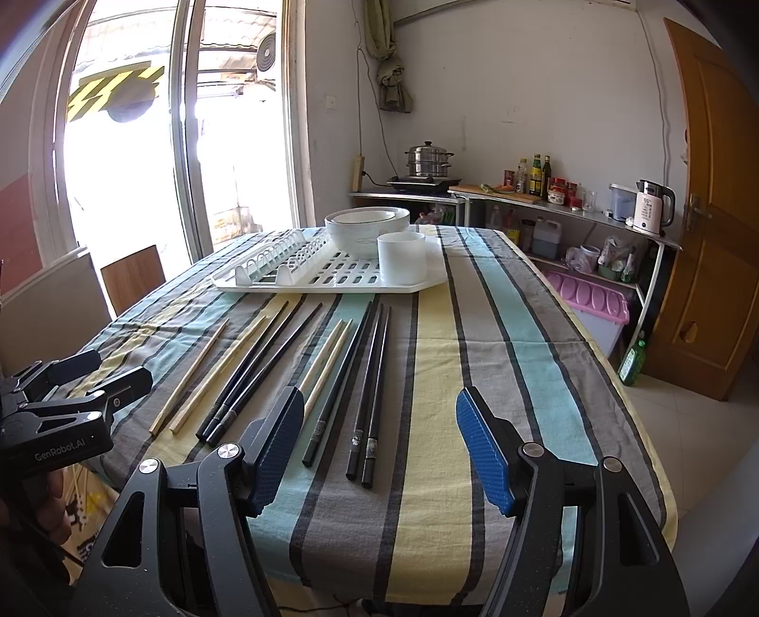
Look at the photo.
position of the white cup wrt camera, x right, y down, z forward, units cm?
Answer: (3.2, -9.1, 37.7)
